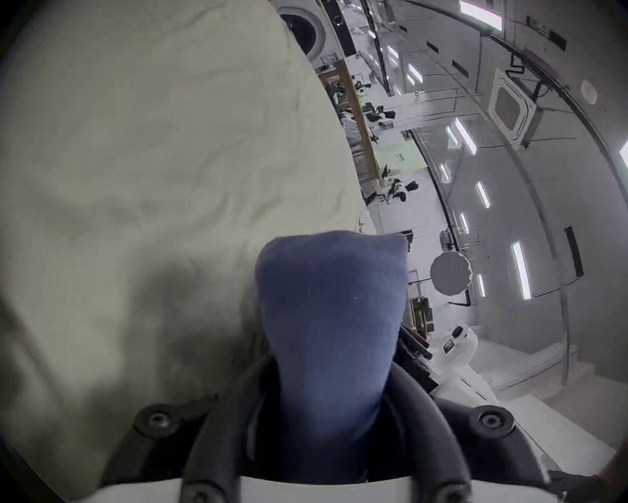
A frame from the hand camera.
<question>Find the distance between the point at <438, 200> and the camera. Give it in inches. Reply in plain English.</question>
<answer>The camera is 308.4 inches from the point at <438, 200>.</answer>
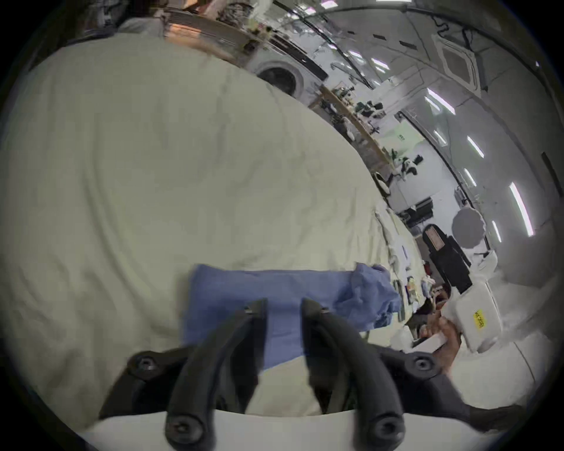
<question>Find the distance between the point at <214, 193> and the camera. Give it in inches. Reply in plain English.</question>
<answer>The camera is 8.0 inches from the point at <214, 193>.</answer>
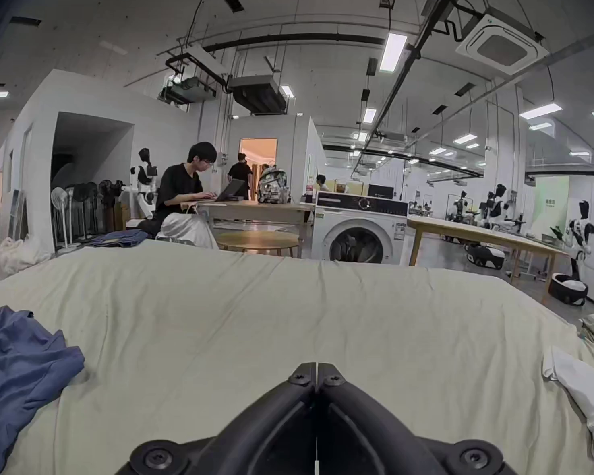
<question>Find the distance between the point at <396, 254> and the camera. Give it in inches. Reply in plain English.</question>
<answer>The camera is 54.8 inches from the point at <396, 254>.</answer>
